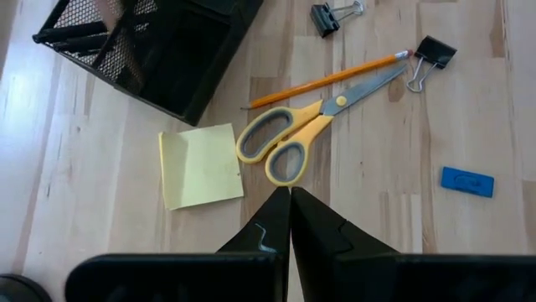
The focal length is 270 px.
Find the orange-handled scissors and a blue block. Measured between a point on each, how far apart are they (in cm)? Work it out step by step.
Orange-handled scissors: at (315, 116), depth ≈ 27.5 cm
Blue block: at (466, 181), depth ≈ 25.5 cm
Difference in the image plane ≈ 15.4 cm
Depth difference = 27.5 - 25.5 = 2.0 cm
Straight-line distance = √(difference in the image plane² + depth difference²) = √(15.4² + 2.0²) = 15.5 cm
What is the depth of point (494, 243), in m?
0.249
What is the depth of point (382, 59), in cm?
28.1
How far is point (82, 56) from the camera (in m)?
0.205
